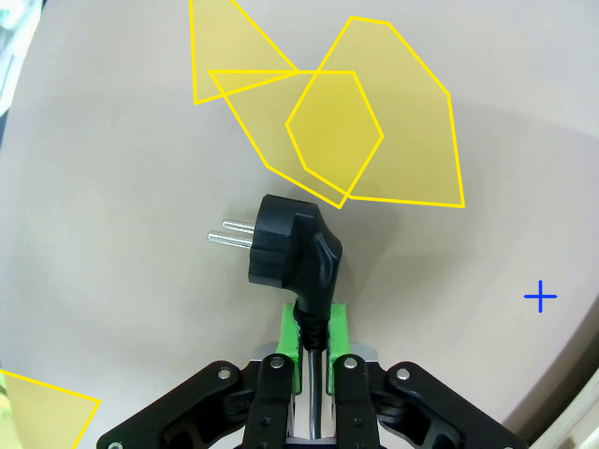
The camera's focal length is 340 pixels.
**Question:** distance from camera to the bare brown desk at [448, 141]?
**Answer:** 5.7 inches

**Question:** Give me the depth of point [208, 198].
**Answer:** 6.0 inches

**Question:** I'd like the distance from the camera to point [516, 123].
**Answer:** 5.5 inches

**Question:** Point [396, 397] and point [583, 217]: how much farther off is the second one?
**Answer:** 2.4 inches

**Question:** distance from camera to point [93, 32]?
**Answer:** 5.0 inches

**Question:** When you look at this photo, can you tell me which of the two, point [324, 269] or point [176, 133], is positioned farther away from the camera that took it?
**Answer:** point [176, 133]

